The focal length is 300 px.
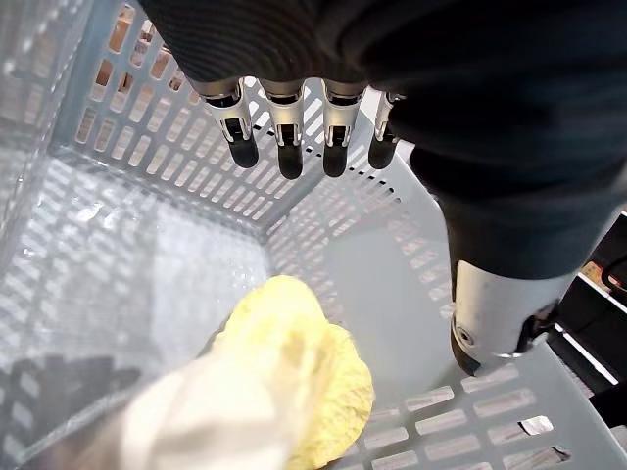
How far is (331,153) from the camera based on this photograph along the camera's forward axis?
16.1cm

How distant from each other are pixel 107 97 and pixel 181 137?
0.201 feet

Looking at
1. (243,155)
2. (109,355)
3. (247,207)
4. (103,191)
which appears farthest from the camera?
(247,207)

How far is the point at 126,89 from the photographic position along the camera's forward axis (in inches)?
9.63

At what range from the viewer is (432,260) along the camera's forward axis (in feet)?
0.76

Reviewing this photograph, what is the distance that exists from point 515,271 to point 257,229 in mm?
334

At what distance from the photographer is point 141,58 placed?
23.1 centimetres

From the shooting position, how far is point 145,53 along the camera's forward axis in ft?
0.75

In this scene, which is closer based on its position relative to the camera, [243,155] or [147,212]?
[243,155]

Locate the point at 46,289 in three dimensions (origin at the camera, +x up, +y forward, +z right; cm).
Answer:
(-3.1, 20.2, -18.8)

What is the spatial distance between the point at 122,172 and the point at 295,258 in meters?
0.19

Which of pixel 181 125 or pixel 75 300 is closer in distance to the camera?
pixel 75 300

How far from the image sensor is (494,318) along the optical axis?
96mm

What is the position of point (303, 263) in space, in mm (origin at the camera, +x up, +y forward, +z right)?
(-22, 332, -21)

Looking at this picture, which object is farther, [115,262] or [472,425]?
[115,262]

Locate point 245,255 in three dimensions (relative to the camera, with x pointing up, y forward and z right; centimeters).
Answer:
(-1.2, 34.7, -8.9)

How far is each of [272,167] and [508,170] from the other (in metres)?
0.30

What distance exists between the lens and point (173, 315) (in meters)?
0.25

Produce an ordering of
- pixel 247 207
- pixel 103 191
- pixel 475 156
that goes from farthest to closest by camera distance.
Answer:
pixel 247 207 > pixel 103 191 > pixel 475 156

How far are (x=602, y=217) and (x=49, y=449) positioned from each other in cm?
25.9

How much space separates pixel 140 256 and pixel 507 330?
0.903 feet

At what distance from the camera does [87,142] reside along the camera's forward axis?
0.876ft

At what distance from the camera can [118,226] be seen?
0.26 meters
